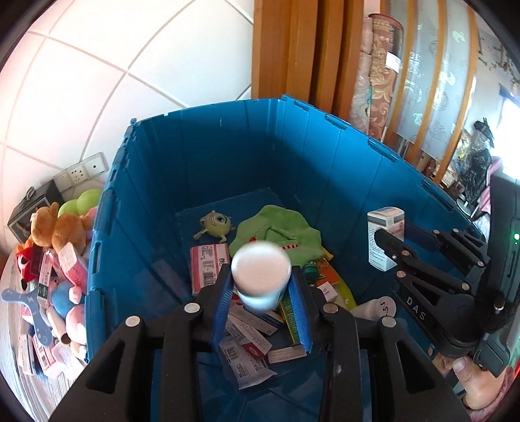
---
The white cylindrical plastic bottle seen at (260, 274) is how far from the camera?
about 10.5cm

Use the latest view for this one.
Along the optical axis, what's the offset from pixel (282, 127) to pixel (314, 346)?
about -42.9cm

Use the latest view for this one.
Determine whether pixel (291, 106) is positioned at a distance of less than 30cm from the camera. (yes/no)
no

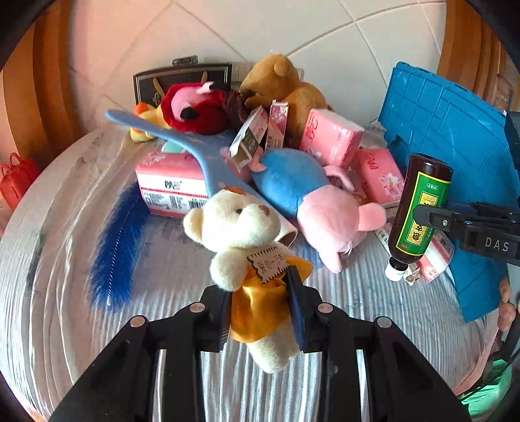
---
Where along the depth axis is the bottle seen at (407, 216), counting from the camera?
about 15.5cm

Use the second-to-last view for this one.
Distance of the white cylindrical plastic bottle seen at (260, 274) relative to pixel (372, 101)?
about 110.2cm

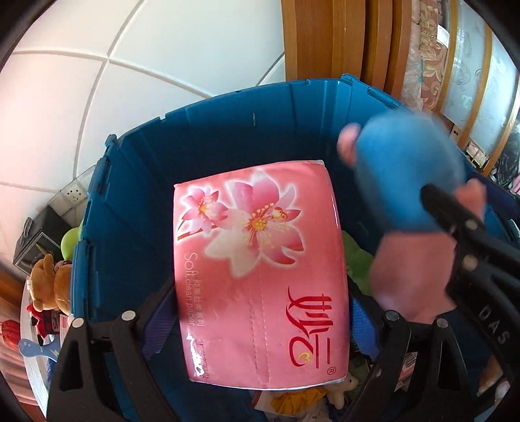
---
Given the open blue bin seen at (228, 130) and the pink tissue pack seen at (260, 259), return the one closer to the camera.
the pink tissue pack

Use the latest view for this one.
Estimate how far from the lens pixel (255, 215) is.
about 9.0cm

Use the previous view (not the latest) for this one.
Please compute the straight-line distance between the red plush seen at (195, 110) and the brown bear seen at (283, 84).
about 14.8cm

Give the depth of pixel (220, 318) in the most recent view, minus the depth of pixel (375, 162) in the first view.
-20.1cm

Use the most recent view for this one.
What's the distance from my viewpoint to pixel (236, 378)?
about 7.1cm

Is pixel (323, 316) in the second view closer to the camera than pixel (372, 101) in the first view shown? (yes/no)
yes

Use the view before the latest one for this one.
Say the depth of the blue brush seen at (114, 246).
about 20.2cm

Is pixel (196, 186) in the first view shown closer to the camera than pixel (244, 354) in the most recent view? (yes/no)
no

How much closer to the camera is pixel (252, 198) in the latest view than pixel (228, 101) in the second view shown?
16.9cm

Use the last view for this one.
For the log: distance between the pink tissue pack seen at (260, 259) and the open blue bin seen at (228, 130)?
about 25.3cm

